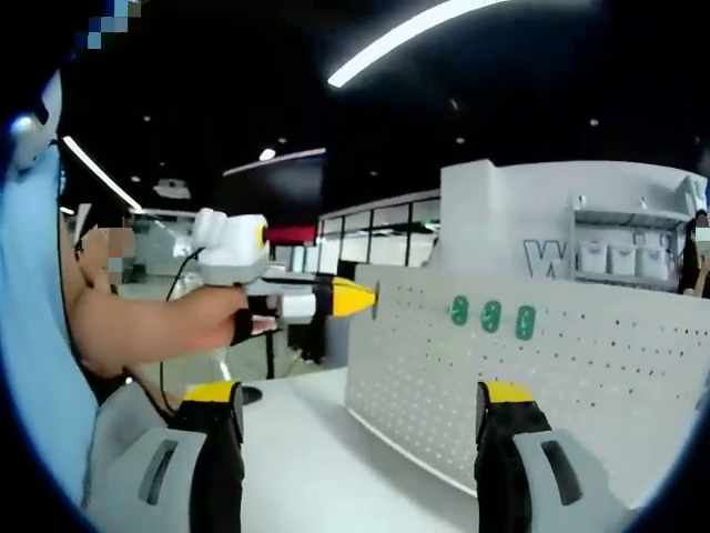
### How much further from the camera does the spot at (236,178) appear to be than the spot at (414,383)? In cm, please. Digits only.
47

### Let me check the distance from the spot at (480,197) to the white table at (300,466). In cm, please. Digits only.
287

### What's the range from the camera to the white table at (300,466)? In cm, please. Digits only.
31

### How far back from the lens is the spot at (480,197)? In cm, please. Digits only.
239

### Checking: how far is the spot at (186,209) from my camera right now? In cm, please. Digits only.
399

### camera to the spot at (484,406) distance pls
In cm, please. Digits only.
7

